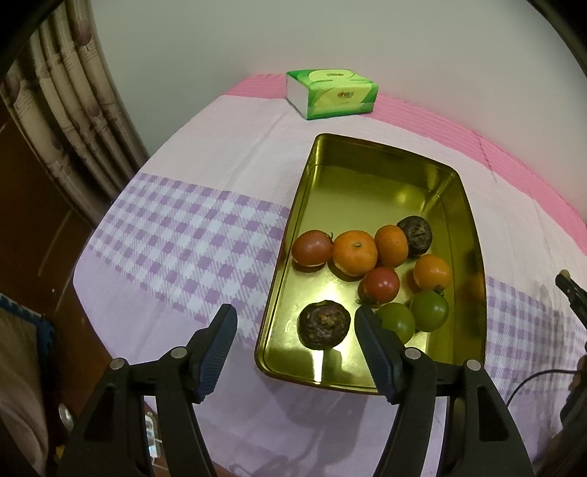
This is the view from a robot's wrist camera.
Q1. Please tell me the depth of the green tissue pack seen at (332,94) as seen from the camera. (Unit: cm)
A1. About 28.2 centimetres from the camera.

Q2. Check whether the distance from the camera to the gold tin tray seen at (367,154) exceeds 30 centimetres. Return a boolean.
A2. false

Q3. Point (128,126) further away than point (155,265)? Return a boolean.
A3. true

